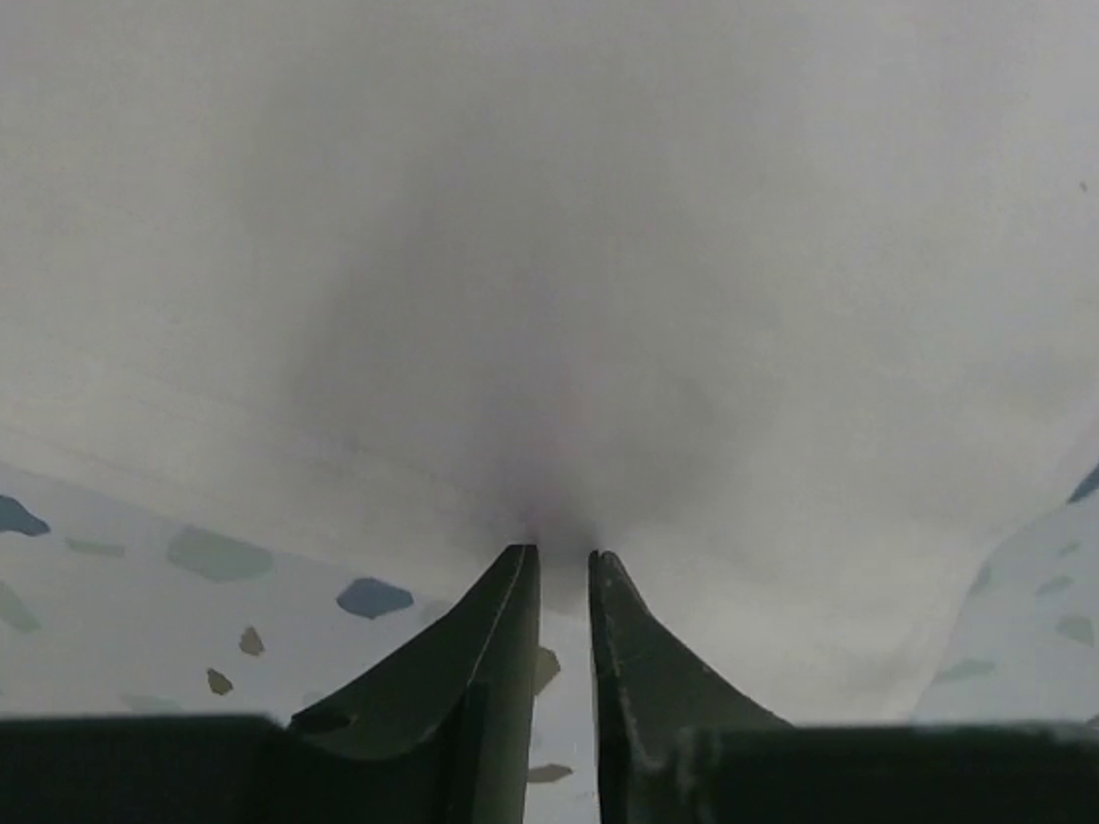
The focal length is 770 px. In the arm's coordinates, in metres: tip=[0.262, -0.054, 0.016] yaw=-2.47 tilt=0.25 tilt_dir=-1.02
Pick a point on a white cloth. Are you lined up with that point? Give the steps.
White cloth: at (757, 272)
Going straight down, the gripper lands at: (562, 534)
Gap right in the picture ~ 0.033 m
Gap up in the picture ~ 0.056 m
Picture right, in the arm's axes = (cos(yaw), sin(yaw)) = (cos(-2.47), sin(-2.47)) = (-0.783, -0.622)
Picture up, in the arm's axes = (-sin(yaw), cos(yaw)) = (0.622, -0.783)
Move = gap right * picture right + gap up * picture up = 0.033 * (-0.783, -0.622) + 0.056 * (0.622, -0.783) = (0.009, -0.064) m
Target = tip + move = (0.262, -0.054) + (0.009, -0.064) = (0.271, -0.118) m
Length of the move = sqrt(0.009**2 + (-0.064)**2) = 0.065 m
Lined up (within 0.02 m)? 0.065 >= 0.02, so no
